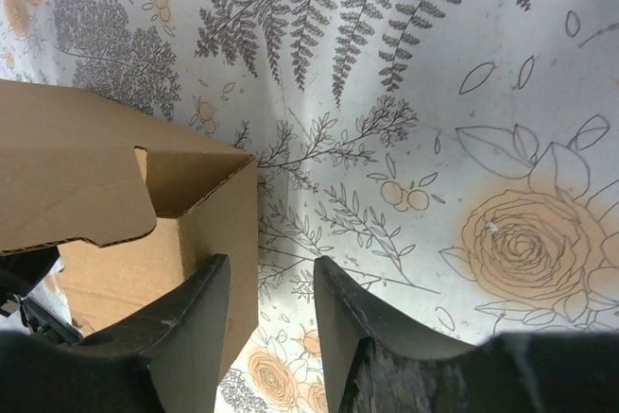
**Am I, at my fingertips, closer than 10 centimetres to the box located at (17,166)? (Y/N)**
Y.

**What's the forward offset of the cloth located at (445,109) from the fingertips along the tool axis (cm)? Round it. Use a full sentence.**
Depth-wise, along the approach, the cloth located at (445,109) lies in front of the fingers by 3 centimetres.

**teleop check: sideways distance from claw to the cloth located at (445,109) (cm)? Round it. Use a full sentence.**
The off-center distance of the cloth located at (445,109) from the gripper centerline is 6 centimetres to the right.

